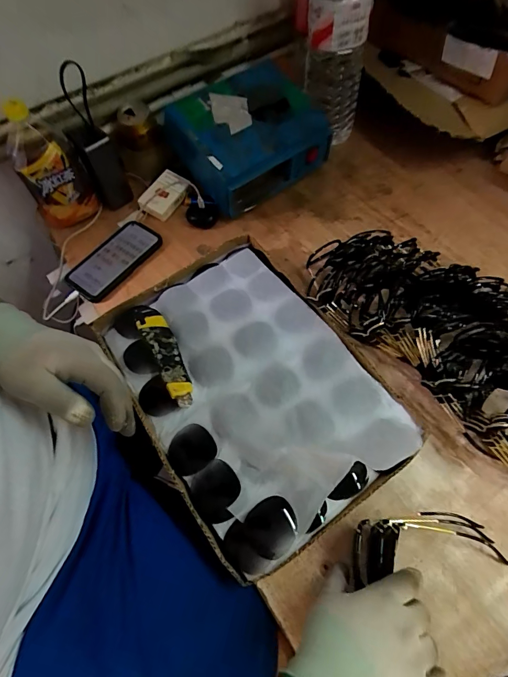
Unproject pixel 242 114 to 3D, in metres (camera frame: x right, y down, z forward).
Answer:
(-0.019, -0.385, 0.646)

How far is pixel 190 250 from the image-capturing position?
66.2 centimetres

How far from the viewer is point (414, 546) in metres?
0.427

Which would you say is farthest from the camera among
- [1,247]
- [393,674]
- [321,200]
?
[1,247]

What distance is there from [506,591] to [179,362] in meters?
0.453

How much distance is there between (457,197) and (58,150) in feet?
2.238

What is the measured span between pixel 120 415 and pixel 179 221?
1.414 ft

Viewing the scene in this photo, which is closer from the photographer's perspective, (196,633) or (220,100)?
(196,633)

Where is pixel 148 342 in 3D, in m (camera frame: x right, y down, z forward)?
(-0.142, 0.006, 0.505)

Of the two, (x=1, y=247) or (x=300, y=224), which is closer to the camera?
(x=300, y=224)

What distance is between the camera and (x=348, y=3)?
56.2 cm

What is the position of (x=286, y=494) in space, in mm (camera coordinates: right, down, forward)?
(36, 175, 421)

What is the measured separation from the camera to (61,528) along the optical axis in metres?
0.390

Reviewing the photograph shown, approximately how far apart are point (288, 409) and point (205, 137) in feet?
1.496

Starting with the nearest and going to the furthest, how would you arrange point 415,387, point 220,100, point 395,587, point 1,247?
point 395,587 → point 415,387 → point 220,100 → point 1,247

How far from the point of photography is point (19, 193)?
0.710m

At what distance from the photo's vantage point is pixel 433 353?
0.502m

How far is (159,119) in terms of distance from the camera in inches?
27.17

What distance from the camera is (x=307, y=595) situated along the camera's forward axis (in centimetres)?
41.4

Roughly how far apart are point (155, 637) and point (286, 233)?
58.9cm

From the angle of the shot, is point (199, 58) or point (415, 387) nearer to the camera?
point (415, 387)

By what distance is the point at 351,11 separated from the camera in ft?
1.891

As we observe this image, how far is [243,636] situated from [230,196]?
604mm
